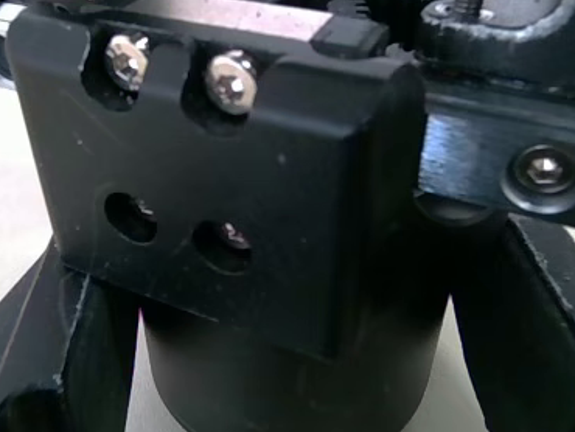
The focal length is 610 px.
- distance from camera to point (494, 249): 0.074 meters.
- point (480, 306) depth from viewpoint: 0.079 meters.
- depth to point (275, 378): 0.073 meters.
